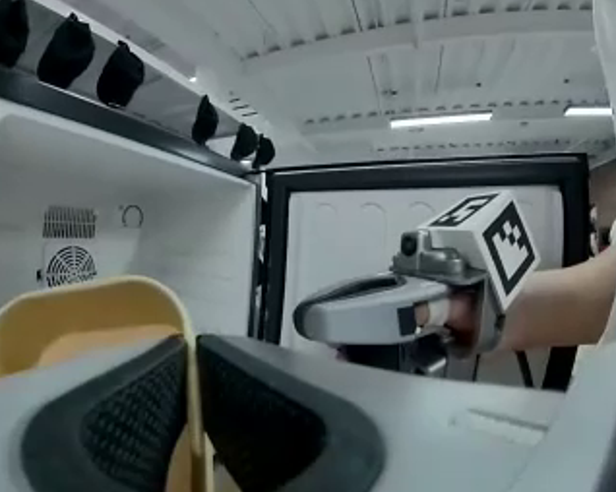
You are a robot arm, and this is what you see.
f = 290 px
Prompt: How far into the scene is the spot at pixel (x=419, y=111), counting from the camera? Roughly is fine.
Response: The depth is 158 inches.

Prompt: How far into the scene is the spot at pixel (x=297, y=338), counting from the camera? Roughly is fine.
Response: The depth is 16 inches.

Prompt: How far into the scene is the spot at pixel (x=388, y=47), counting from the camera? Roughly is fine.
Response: The depth is 93 inches.

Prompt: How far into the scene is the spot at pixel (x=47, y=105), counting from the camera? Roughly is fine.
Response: The depth is 5 inches.

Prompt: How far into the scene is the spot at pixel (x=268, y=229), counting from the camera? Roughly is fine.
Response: The depth is 17 inches.

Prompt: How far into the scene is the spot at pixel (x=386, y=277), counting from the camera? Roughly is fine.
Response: The depth is 11 inches.

